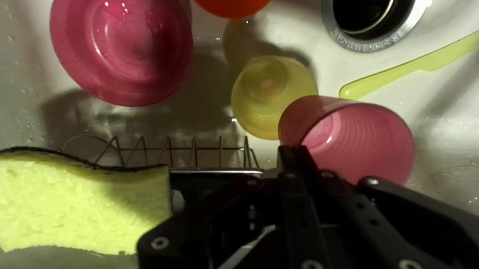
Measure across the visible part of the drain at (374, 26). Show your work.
True span ~ 10.0 cm
Opposite edges: (324, 26), (415, 26)
Apparent span = 415 - 324 = 91 px
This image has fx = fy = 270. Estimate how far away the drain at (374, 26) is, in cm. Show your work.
Depth = focal length * true span / apparent span = 270 * 10.0 / 91 = 29.7 cm
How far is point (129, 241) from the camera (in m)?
0.194
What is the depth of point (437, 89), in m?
0.328
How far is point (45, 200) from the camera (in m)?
0.170
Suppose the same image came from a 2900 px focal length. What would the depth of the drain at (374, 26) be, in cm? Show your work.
Depth = focal length * true span / apparent span = 2900 * 10.0 / 91 = 318.7 cm
